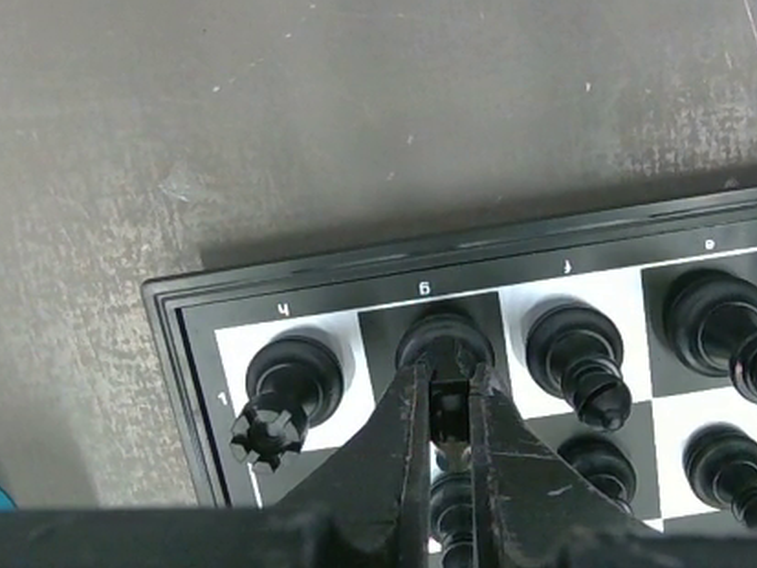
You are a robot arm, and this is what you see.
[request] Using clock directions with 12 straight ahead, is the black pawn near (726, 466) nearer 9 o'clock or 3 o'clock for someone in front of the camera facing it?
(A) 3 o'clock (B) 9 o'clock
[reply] B
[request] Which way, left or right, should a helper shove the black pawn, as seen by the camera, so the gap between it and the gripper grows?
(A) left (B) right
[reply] B
